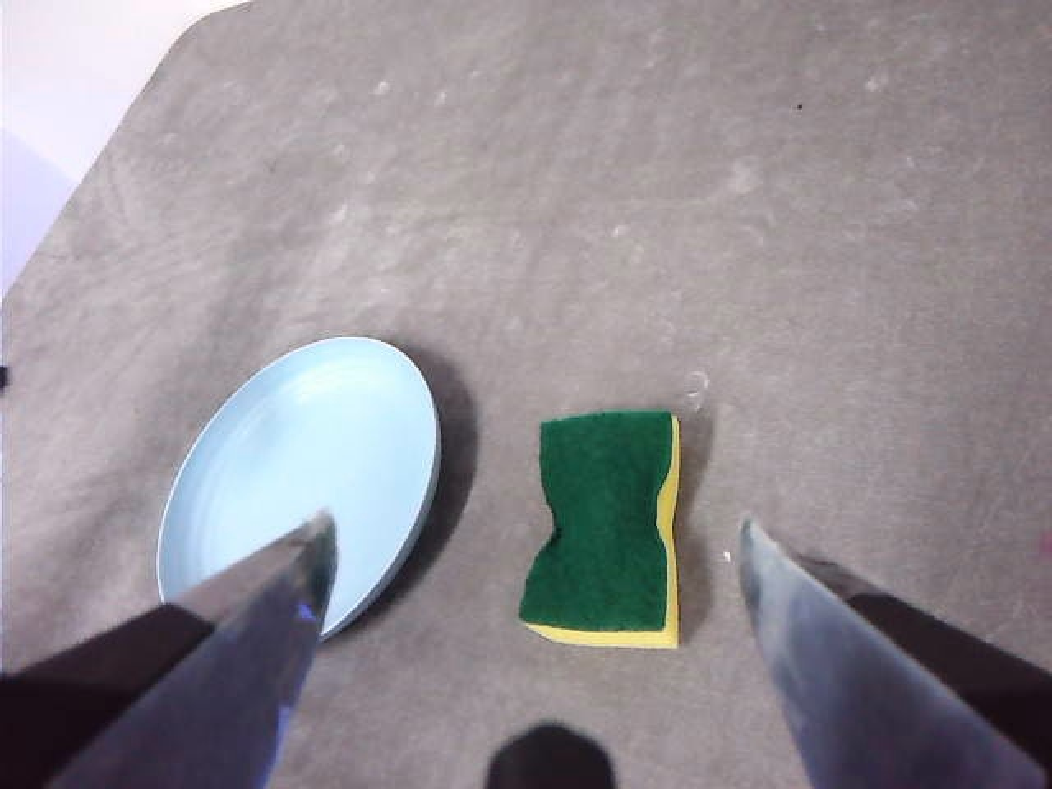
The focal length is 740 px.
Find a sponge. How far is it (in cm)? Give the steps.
Location: (600, 582)
Endpoints: (599, 413), (599, 645)
Apparent size = 645 - 413 = 232 px
Actual size ~ 10.3 cm
Distance = focal length * actual size / apparent size = 740 * 10.3 / 232 = 32.9 cm
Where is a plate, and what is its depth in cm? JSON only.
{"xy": [331, 428], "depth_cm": 47.4}
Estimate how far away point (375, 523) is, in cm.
42.1
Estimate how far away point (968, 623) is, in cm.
27.8
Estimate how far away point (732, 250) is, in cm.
40.8
